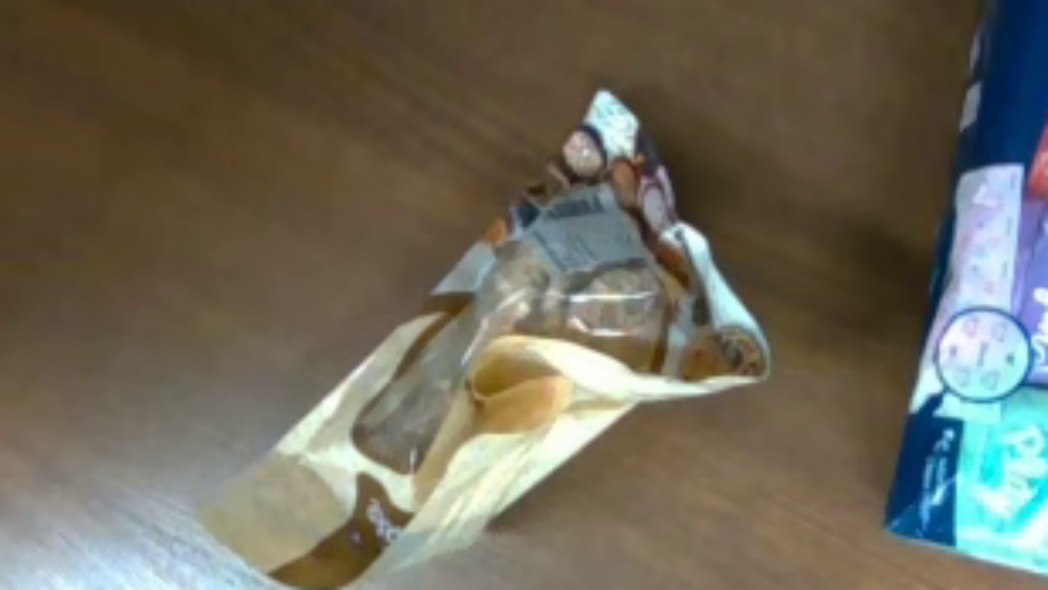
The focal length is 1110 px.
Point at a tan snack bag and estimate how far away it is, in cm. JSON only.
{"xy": [585, 323], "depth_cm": 36.5}
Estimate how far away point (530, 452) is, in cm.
38.2
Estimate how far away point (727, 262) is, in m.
0.400
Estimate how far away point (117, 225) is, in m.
0.498
